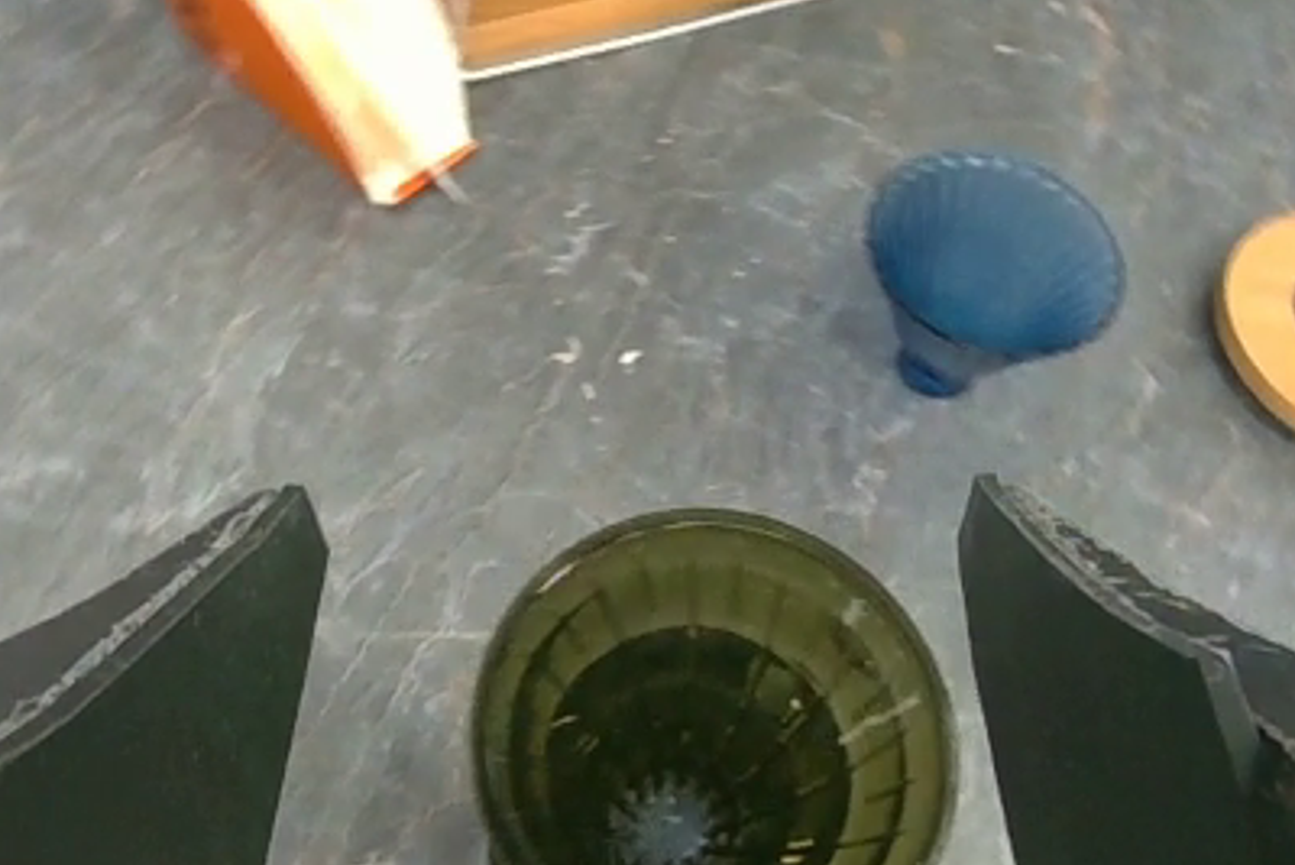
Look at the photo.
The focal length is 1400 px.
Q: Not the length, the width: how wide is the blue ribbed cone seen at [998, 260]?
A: Somewhere near 8.6 cm.
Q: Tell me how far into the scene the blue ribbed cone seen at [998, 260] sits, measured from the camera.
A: Roughly 53.5 cm.
